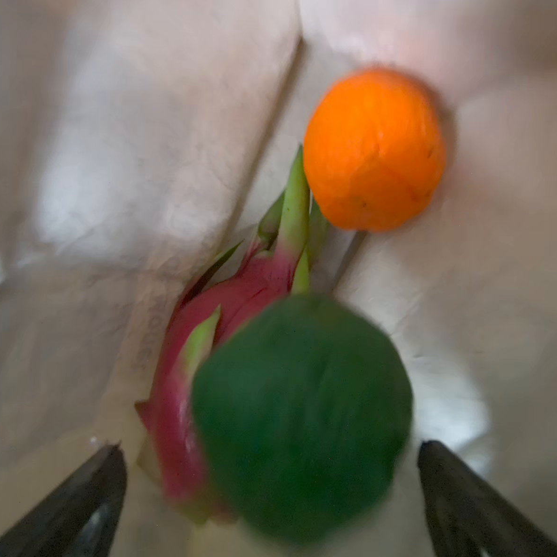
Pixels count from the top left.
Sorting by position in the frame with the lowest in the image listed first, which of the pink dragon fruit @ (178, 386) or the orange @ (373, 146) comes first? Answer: the pink dragon fruit
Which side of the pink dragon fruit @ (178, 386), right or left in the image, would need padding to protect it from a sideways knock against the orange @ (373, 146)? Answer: right
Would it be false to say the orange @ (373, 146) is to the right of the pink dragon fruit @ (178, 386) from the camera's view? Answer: no
